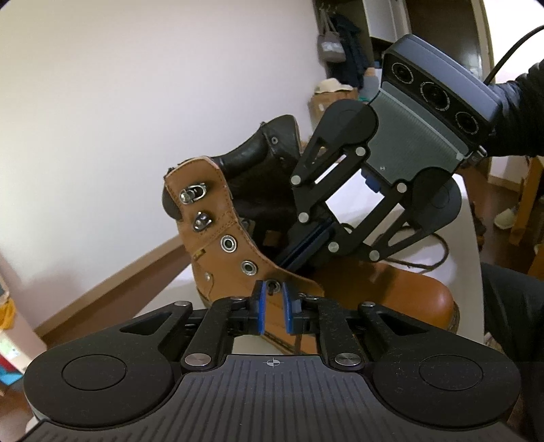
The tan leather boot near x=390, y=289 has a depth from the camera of 193 mm.
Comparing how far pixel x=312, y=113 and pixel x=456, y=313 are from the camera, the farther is pixel x=312, y=113.
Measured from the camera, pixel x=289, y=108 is 1921 mm away.
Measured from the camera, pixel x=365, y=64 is 1975 mm away.
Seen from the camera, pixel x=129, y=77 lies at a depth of 1066 mm.
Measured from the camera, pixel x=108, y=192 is 1203 mm away.
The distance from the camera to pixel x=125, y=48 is 974 mm.
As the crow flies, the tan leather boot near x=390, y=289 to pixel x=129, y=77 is 1508 mm.
